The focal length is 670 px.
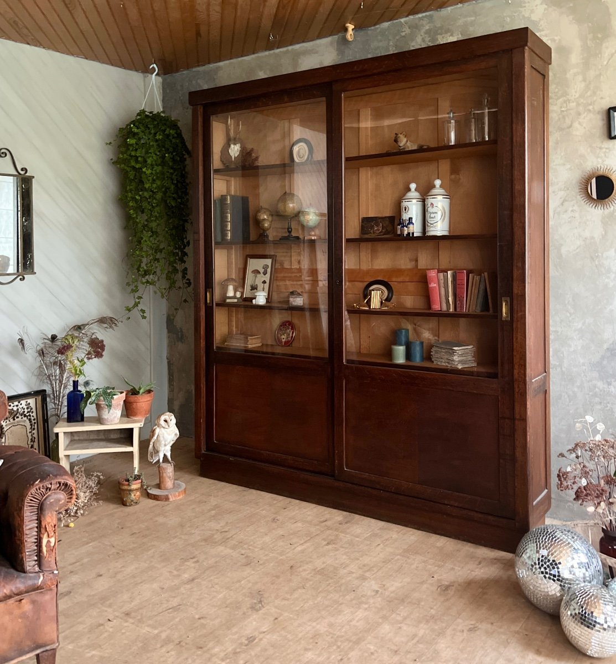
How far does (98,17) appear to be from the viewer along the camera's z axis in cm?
402

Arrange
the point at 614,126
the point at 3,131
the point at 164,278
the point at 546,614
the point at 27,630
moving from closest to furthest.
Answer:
the point at 27,630
the point at 546,614
the point at 614,126
the point at 3,131
the point at 164,278

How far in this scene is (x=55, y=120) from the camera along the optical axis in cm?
458

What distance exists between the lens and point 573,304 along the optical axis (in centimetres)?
358

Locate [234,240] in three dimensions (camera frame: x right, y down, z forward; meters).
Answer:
(-0.48, -0.59, 4.35)

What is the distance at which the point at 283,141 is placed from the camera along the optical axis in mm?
4090

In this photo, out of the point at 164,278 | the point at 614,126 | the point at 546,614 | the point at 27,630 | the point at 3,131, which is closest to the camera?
the point at 27,630

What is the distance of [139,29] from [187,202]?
125 cm

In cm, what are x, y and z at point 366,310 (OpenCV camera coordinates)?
(34, -13, 386)

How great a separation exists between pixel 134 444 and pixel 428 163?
2.44 metres

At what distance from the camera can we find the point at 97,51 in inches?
181

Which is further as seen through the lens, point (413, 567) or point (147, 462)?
point (147, 462)

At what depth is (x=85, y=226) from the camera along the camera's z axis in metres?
4.83

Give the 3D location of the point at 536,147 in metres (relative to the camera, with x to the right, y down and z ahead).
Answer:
(1.16, -0.93, 3.38)

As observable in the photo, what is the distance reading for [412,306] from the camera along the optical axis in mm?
3779

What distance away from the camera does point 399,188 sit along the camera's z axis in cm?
381

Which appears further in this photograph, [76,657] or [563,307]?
[563,307]

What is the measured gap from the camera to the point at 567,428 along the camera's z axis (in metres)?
3.65

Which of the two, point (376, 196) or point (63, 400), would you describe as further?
point (63, 400)

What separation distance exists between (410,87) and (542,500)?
2.30 m

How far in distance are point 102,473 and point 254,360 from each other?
1.37 m

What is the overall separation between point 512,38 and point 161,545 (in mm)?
3037

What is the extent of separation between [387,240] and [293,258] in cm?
63
